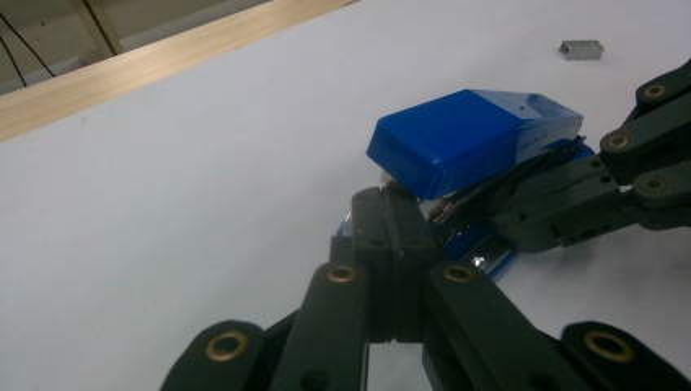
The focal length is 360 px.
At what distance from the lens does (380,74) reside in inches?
9.26

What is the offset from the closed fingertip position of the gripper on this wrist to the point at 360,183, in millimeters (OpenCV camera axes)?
(-2, -14, 62)

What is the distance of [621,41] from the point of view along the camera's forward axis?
0.848ft

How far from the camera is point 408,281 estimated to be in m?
0.065

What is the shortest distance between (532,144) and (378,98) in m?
0.122

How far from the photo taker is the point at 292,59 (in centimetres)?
24.8

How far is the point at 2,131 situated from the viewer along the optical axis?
0.769 feet

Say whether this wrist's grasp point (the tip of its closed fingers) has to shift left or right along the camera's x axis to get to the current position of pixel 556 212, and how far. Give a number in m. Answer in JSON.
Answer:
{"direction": "right", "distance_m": 0.058}

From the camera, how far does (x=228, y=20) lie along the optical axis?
1.103 ft

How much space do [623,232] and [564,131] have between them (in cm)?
6.0

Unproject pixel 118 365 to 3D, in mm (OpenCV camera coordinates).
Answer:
(-79, 59, 122)

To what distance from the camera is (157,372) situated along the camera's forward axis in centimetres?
12.1

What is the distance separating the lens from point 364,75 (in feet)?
0.767

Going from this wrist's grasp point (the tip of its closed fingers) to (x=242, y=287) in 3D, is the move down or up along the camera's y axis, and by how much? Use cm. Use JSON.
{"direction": "down", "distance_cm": 2.9}

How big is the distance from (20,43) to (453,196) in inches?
50.06

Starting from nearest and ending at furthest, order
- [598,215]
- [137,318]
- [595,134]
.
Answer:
[598,215] < [137,318] < [595,134]

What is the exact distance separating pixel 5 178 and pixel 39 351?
105mm

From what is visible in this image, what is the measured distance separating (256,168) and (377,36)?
0.153 m

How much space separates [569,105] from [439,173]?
181mm

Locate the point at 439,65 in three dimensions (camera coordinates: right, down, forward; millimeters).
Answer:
(64, -89, 241)

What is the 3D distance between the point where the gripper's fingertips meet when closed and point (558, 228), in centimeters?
6.2

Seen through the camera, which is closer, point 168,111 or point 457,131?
point 457,131

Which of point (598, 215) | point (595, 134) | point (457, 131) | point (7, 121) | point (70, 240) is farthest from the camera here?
point (7, 121)

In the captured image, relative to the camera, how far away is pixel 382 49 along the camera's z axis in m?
0.255

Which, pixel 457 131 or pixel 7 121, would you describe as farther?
pixel 7 121

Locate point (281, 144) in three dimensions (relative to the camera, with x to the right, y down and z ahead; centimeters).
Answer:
(-3.5, -2.8, 19.3)

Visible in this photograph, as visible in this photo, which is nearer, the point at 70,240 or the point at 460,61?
the point at 70,240
